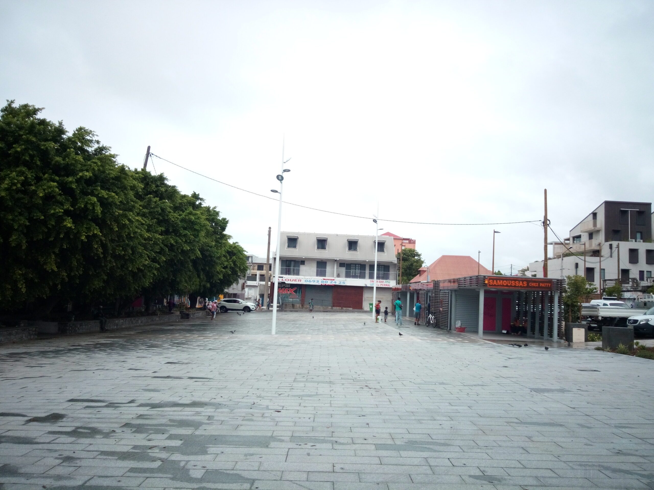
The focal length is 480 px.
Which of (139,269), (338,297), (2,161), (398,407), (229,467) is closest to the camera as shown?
(229,467)

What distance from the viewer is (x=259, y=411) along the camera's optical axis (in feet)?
24.6

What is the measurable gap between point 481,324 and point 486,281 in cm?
242

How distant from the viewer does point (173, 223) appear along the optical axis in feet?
89.2

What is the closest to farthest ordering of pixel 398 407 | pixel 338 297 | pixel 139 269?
pixel 398 407 → pixel 139 269 → pixel 338 297

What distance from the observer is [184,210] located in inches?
1139

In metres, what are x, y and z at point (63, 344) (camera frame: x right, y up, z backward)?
(-9.39, -3.56, -17.05)

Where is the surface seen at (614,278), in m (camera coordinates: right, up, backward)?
(31.54, -3.72, -52.56)

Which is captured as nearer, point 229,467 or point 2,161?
point 229,467

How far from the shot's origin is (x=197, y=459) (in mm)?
5238

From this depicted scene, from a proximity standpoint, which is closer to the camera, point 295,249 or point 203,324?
point 203,324

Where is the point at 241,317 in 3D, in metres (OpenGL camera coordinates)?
(-7.32, -6.23, -40.84)

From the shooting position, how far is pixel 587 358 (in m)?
16.1

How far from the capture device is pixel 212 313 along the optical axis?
38250 mm

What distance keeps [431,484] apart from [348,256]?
58328mm

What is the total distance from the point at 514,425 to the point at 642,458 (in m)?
1.68

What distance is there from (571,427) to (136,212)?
1891cm

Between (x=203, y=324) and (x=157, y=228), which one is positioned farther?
(x=203, y=324)

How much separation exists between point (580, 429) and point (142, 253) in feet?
64.4

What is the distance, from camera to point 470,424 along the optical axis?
7.01 meters

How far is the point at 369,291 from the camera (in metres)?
62.2

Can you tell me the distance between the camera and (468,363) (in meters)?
14.1

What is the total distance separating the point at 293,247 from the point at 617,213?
3920 cm
